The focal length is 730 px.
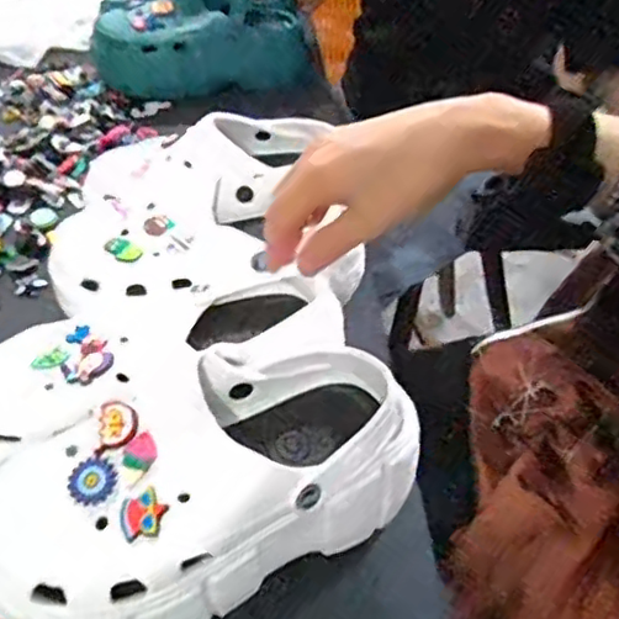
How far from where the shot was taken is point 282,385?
0.455 m

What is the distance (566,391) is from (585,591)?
0.867ft

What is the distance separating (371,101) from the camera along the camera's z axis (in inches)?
44.08

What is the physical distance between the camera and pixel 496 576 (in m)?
0.772

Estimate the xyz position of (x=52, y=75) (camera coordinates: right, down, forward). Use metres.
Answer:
(-0.334, -0.303, 0.916)

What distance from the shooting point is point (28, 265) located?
2.136 feet

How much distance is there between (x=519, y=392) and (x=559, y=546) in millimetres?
211

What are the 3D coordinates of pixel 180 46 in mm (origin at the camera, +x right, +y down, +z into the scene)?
(-154, -313, 847)

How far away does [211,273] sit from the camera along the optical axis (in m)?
0.537

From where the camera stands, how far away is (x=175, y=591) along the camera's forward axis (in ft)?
1.254

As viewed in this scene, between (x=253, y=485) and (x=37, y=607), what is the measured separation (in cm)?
12.1

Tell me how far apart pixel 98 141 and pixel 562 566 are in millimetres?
659

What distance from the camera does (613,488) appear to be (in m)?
0.834

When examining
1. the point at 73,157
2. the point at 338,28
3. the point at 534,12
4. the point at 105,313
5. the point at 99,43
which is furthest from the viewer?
the point at 338,28

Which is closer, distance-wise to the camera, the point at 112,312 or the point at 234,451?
the point at 234,451

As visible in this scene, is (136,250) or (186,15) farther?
(186,15)

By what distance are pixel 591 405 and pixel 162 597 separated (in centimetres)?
70.4

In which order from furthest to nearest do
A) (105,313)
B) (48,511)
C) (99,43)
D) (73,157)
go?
(99,43) > (73,157) > (105,313) > (48,511)

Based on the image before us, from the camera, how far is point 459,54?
1.061 meters

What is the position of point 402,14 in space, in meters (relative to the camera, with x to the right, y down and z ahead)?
(0.135, -0.430, 1.049)

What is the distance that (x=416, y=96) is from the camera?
1.122 m

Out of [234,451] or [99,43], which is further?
[99,43]

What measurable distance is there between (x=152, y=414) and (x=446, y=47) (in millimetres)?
836
